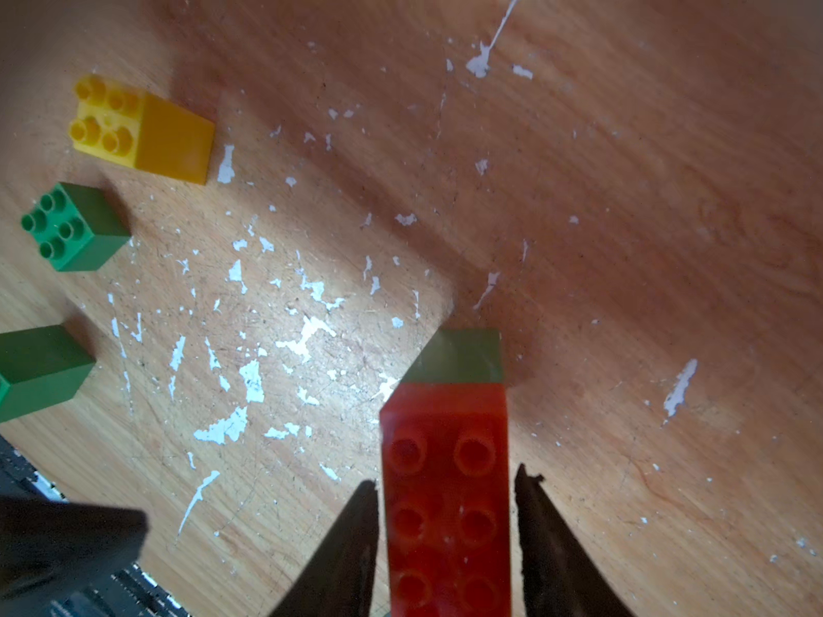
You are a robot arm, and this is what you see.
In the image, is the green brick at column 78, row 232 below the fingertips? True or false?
False
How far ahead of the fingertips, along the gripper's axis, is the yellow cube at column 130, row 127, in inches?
4.0
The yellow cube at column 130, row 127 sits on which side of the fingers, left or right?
left
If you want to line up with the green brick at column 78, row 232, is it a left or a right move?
left
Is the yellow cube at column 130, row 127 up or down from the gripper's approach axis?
up
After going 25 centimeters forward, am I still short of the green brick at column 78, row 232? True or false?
False
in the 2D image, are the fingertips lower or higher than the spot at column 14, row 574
Higher
